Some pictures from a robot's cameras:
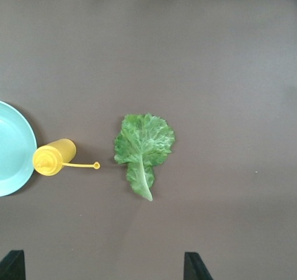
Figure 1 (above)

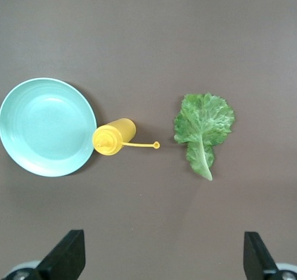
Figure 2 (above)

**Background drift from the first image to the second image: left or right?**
Right.

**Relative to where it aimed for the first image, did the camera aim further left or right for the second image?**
Left.

